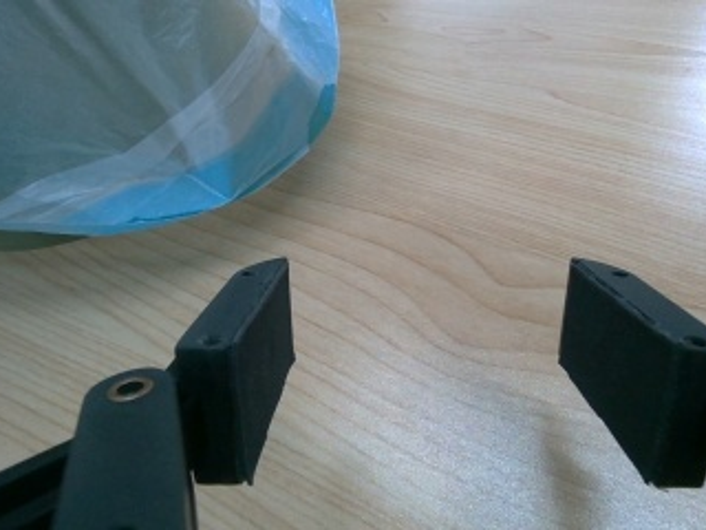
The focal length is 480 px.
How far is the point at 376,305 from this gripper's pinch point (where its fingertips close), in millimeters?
42

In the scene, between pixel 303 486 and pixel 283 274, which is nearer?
pixel 283 274

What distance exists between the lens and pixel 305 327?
0.499 feet

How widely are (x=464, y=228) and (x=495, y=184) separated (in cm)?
2.5

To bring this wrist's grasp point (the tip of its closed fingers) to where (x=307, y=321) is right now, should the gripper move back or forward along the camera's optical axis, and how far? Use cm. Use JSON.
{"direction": "forward", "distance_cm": 4.2}

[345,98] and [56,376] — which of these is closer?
[56,376]

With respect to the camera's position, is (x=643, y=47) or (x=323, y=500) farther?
(x=643, y=47)

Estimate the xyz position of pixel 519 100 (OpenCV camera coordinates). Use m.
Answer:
(0.074, -0.073, 0.209)

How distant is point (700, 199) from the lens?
153mm

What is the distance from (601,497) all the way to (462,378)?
4.3 centimetres

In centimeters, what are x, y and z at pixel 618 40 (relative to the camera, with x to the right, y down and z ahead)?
(13.0, -11.0, 22.6)

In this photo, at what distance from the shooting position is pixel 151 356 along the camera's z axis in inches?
6.17

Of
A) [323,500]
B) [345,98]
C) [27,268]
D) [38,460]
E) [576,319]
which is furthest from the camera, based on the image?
[345,98]

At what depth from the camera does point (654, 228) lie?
15.0cm

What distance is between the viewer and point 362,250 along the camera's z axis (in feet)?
0.553

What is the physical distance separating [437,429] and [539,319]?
0.147 ft

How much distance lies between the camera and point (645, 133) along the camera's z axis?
0.588ft

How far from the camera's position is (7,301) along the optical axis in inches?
7.38

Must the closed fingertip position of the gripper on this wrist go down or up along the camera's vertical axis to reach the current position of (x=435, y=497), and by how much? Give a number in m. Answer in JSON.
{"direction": "down", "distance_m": 0.047}

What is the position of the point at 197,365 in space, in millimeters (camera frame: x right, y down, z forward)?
(-22, 14, 69)

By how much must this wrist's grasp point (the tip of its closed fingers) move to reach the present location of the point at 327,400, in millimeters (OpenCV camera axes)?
(-23, 29, 23)

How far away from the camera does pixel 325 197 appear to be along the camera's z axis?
0.626 feet

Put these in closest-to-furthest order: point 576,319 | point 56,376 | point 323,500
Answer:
1. point 576,319
2. point 323,500
3. point 56,376

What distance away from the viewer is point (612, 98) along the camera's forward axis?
0.197m

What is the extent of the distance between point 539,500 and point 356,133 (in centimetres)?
16.2

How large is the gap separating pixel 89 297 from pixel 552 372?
0.161 meters

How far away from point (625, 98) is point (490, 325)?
13.0cm
